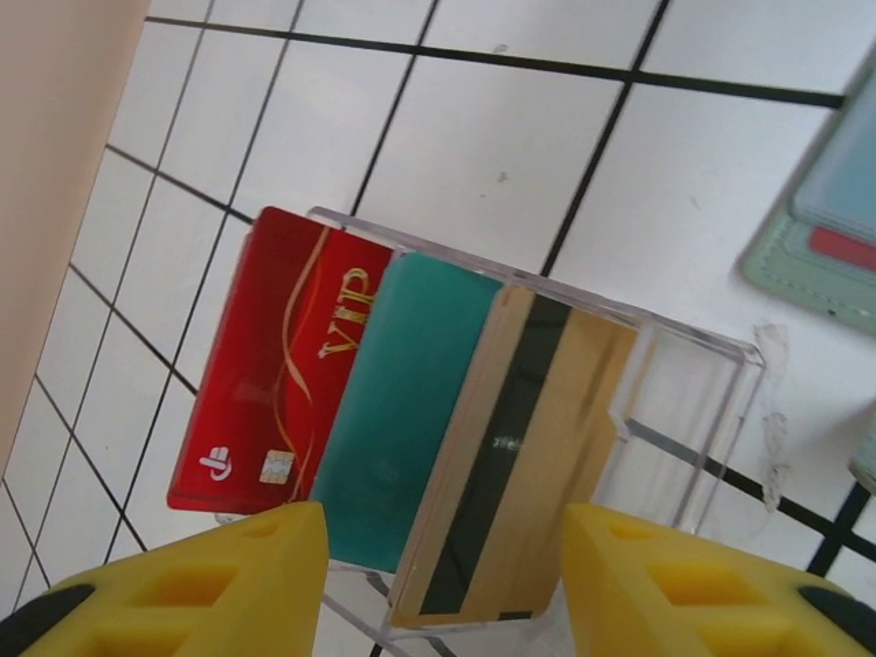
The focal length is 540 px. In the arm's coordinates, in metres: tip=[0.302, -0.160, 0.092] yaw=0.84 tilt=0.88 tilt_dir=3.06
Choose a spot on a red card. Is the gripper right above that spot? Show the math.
Red card: pixel (305, 284)
Where the gripper would land: (598, 495)
Offset right in the image ~ -0.062 m
Offset up in the image ~ 0.059 m
Image right, in the arm's axes = (cos(yaw), sin(yaw)) = (cos(0.84), sin(0.84)) = (0.667, 0.745)
Image up, in the arm's axes = (-sin(yaw), cos(yaw)) = (-0.745, 0.667)
Move = offset right * image right + offset up * image up = -0.062 * (0.667, 0.745) + 0.059 * (-0.745, 0.667) = (-0.085, -0.007) m
Goal = tip + move = (0.302, -0.160) + (-0.085, -0.007) = (0.217, -0.167) m
Length of the move = sqrt((-0.085)**2 + (-0.007)**2) = 0.085 m
Lined up (within 0.02 m)? 0.085 >= 0.02, so no
